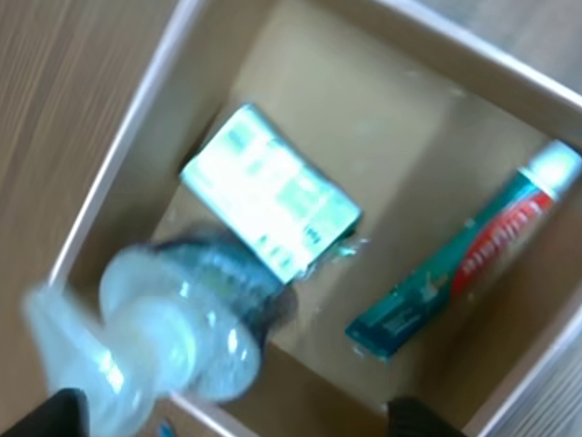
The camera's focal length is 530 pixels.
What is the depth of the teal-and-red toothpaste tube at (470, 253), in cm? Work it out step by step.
Real size ≈ 2.3 cm
Endpoints: (454, 235), (484, 268)
Size in pixels = √((484 - 454)² + (268 - 235)²) = 45 px
Distance from the camera = focal length · real size / size in pixels = 530 · 2.3 / 45 = 27.1 cm
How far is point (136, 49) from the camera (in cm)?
32.9
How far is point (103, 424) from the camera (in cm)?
17.5
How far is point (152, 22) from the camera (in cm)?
32.3
